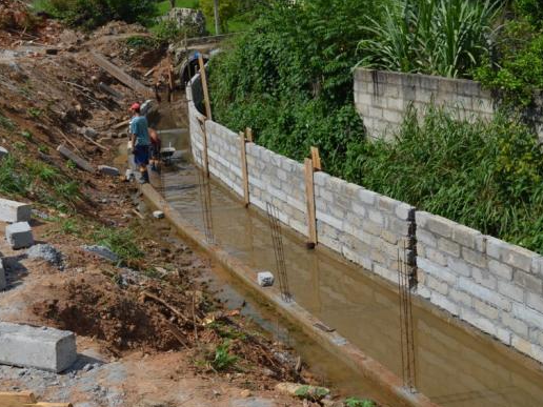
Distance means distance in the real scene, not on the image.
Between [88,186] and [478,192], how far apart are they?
8988 mm

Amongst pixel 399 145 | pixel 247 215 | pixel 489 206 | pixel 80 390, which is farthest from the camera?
pixel 247 215

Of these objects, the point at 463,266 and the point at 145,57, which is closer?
the point at 463,266

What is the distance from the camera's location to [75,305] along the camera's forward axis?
803 cm

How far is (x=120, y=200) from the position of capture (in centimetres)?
1631

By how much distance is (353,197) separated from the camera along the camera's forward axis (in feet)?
37.6

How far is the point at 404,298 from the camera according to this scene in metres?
10.5

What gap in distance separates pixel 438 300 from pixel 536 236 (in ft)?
5.37

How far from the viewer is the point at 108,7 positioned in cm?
3383

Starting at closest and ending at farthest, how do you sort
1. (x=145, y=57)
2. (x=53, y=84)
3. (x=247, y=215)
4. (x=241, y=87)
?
(x=247, y=215), (x=241, y=87), (x=53, y=84), (x=145, y=57)

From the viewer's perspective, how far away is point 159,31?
32.5 meters

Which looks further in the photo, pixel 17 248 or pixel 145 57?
pixel 145 57

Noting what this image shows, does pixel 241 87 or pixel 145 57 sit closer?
pixel 241 87

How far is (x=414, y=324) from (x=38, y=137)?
11343 millimetres

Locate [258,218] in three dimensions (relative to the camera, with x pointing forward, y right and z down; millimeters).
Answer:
(14820, -242, 270)

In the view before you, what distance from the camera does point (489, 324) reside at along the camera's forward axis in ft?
29.7

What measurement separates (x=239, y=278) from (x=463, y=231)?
3753 millimetres

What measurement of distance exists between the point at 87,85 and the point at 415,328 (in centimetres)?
1863

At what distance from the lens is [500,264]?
8728 millimetres

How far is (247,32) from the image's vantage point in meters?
19.9

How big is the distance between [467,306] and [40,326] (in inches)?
191

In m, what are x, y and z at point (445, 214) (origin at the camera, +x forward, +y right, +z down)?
(10.38, 2.21, 0.13)

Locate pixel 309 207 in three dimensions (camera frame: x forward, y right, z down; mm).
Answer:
(12646, 598, 66)
